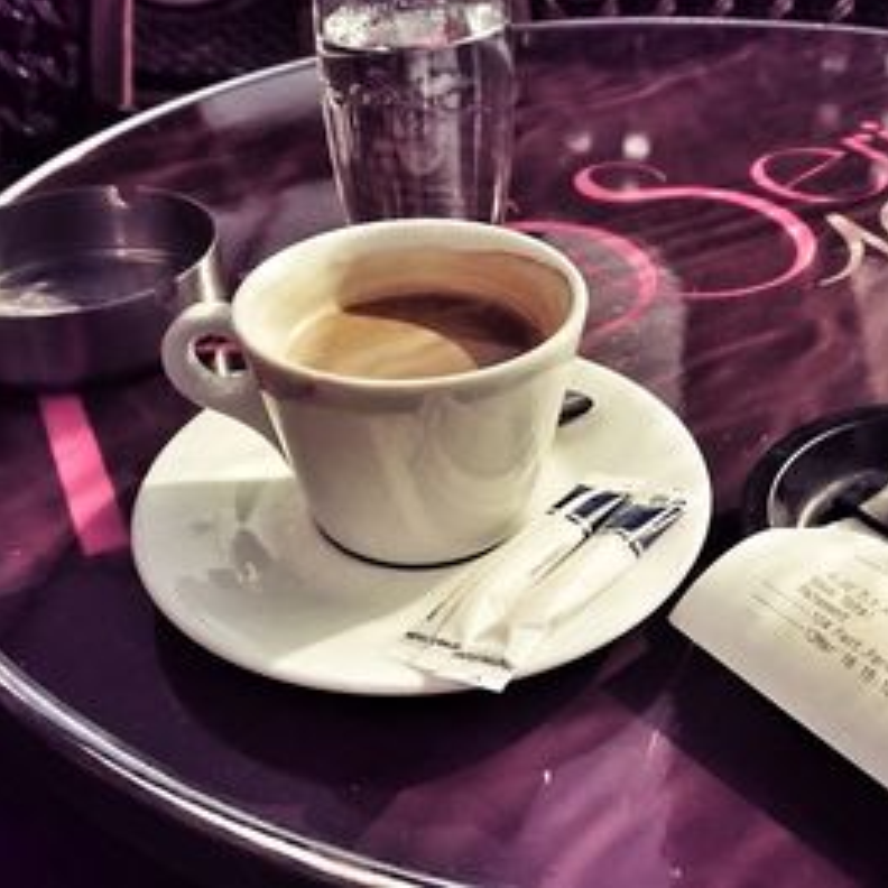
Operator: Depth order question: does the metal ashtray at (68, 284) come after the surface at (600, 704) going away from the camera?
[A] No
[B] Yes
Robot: [B] Yes
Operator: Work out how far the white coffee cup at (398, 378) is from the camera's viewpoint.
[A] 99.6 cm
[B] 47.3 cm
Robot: [B] 47.3 cm
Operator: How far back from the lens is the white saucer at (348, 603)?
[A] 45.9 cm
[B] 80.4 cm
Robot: [A] 45.9 cm
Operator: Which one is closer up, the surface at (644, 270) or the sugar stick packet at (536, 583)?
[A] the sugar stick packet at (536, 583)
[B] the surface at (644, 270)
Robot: [A] the sugar stick packet at (536, 583)
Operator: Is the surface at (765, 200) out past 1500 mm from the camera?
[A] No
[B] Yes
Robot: [A] No
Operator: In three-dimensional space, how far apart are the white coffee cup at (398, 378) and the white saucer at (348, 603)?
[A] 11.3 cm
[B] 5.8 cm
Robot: [B] 5.8 cm
